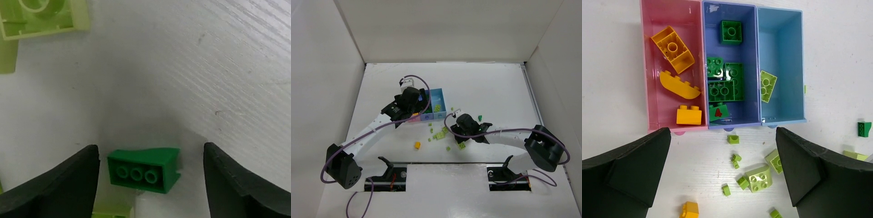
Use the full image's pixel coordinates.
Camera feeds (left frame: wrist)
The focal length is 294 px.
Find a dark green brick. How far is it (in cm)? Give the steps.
Pixel: (145, 169)
Opposite edges: (144, 149), (144, 190)
Size in the image = 190 - 149 = 41 px
Physical size ~ 2.0 cm
Distance from the camera = focal length * physical size / size in the image = 294 * 2.0 / 41 = 14.3 cm
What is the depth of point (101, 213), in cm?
14.4
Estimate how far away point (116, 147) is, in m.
0.154
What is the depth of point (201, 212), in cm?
16.2
